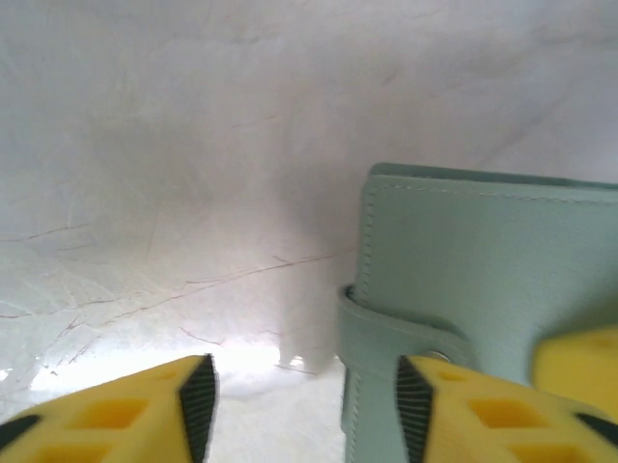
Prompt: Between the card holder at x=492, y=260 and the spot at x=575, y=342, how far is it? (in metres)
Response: Approximately 0.028 m.

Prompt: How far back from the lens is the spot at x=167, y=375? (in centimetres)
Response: Somewhere near 7.8 cm.

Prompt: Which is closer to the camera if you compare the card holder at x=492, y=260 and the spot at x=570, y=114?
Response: Should be the card holder at x=492, y=260.

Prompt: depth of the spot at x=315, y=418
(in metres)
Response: About 0.164 m from the camera.

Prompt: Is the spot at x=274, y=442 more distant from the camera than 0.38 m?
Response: nope

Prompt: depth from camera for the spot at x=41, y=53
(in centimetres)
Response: About 10.7 cm from the camera.

